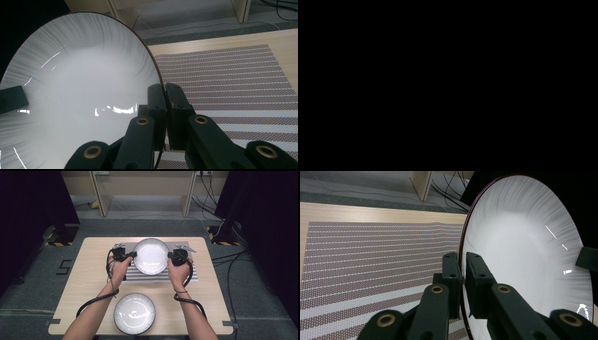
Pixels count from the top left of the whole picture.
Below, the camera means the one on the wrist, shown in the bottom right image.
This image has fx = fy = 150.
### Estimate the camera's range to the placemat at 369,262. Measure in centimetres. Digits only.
23.7

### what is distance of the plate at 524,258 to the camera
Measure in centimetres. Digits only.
18.6

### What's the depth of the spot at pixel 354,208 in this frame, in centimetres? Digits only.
30.3

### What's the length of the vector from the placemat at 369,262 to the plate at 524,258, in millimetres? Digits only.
222

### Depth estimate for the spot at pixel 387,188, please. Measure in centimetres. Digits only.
157.8

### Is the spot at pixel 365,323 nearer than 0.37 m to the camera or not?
yes

